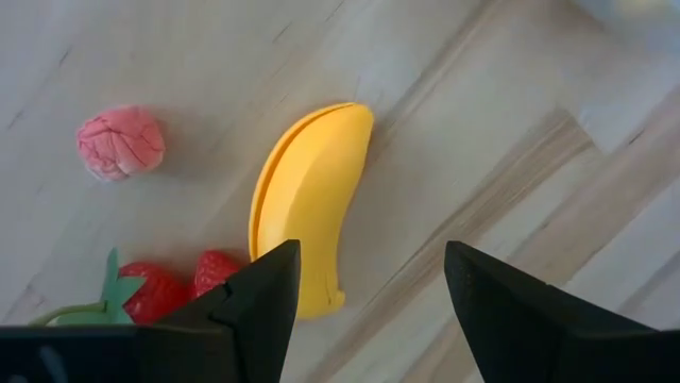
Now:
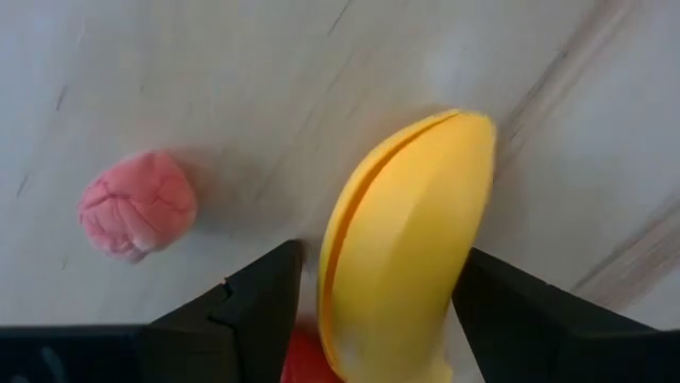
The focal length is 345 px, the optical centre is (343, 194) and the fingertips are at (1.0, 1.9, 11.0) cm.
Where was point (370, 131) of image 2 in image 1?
[297, 110]
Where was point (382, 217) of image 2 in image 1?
[289, 175]
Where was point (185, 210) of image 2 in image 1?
[158, 150]
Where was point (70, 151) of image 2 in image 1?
[65, 98]
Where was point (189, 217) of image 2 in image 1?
[160, 156]
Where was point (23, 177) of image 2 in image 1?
[19, 110]
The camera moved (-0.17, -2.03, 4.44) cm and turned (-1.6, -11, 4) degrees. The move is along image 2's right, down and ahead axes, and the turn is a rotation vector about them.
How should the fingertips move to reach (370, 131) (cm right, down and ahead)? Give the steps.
In image 1: (297, 110)
Lens distortion: small
Without the rotation = (297, 110) rotated by (1.6, 11, -4) degrees = (357, 102)
Shift in y = 102 - 131 = -29 px
Pixels from centre = 102 - 194 = -92 px
Depth = (focal length × move down - pixels from centre × move ahead) / shift = (345 × (-2.03) - (-92) × 4.44) / (-29) = (-700.35 - (-408.48)) / (-29) = -291.87 / (-29) = 10.1 cm
Right of the camera = (x - centre x) × depth / focal length = (370 - 343) × 10.1 / 345 = 0.8 cm
Down from the camera = (y - centre y) × depth / focal length = (131 - 194) × 10.1 / 345 = -1.8 cm
From the fingertips = (right, down, depth) - fingertips = (0.8, -1.8, 10.1) - (1.0, 1.9, 11.0) = (-0.2, -3.7, -0.9) cm
Between the fingers? no
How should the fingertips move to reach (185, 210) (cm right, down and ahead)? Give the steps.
In image 1: (158, 150)
Lens distortion: small
Without the rotation = (158, 150) rotated by (1.6, 11, -4) degrees = (233, 154)
Shift in y = 154 - 210 = -56 px
Pixels from centre = 154 - 194 = -40 px
Depth = (focal length × move down - pixels from centre × move ahead) / shift = (345 × (-2.03) - (-40) × 4.44) / (-56) = (-700.35 - (-177.6)) / (-56) = -522.75 / (-56) = 9.3 cm
Right of the camera = (x - centre x) × depth / focal length = (185 - 343) × 9.3 / 345 = -4.3 cm
Down from the camera = (y - centre y) × depth / focal length = (210 - 194) × 9.3 / 345 = 0.4 cm
From the fingertips = (right, down, depth) - fingertips = (-4.3, 0.4, 9.3) - (1.0, 1.9, 11.0) = (-5.3, -1.5, -1.7) cm
Between the fingers? no
